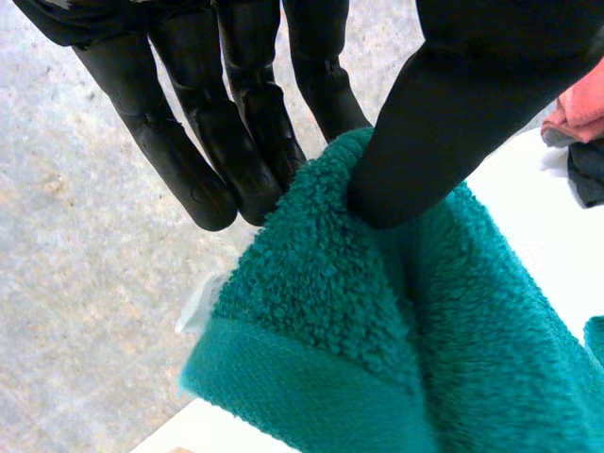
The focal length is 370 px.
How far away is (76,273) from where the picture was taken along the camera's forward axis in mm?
545

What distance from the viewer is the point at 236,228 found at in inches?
24.84

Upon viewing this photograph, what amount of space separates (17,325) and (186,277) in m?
0.239

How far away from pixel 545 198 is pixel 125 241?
66.9 centimetres

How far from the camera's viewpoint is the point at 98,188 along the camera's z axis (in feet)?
1.777

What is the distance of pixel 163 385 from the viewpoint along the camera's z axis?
2.026ft

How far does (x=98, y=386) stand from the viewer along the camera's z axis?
1.884 feet

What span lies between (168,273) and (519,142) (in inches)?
30.03

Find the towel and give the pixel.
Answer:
(377, 321)

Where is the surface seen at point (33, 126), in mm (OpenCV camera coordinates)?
(-368, -141, 502)

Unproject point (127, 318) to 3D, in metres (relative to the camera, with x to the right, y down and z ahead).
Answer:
(-0.276, 0.140, 0.581)

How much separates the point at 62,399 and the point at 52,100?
44.0 centimetres

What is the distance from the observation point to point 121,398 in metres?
0.591

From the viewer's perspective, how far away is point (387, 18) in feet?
2.286

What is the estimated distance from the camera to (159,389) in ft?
2.021
